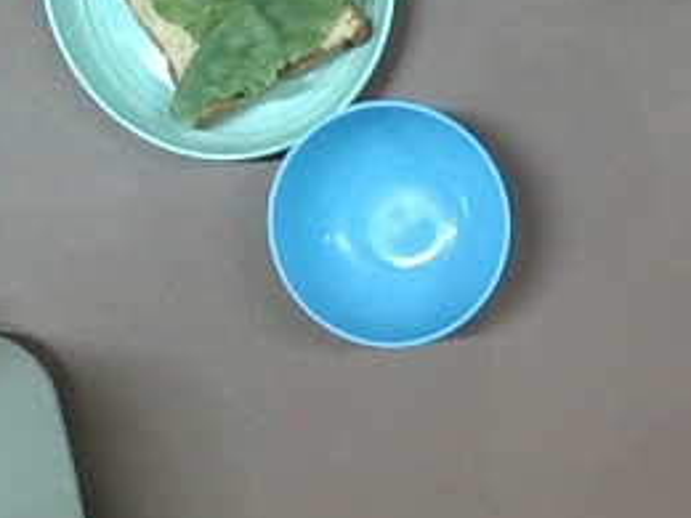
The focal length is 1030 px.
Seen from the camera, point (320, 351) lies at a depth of 25.7 inches.
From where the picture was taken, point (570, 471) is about 24.7 inches away.
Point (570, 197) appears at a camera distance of 24.1 inches.
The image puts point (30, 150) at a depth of 26.6 inches.
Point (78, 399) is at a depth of 27.1 inches.
